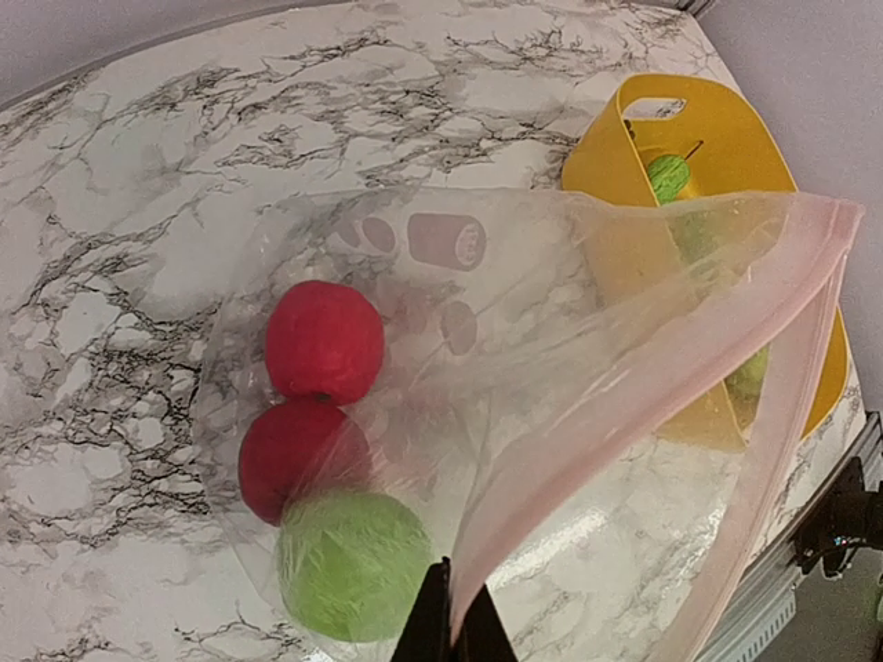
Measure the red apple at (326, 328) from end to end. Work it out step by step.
Real size ~ 6.6 cm
Edge pixels: (317, 396), (333, 284)
Size in pixels = sqrt((333 - 317)**2 + (396 - 284)**2) = 113 px
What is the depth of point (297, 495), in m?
0.223
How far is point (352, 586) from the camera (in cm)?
18.1
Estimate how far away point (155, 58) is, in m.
0.312
